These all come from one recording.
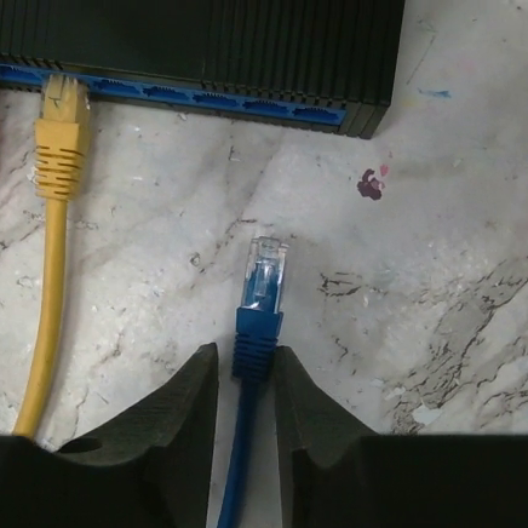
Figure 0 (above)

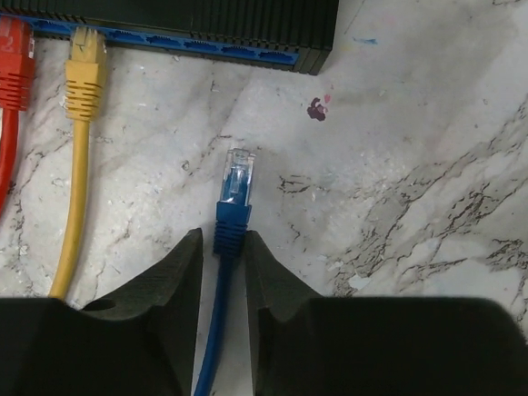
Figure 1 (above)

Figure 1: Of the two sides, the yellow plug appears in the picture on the left.
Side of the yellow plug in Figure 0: left.
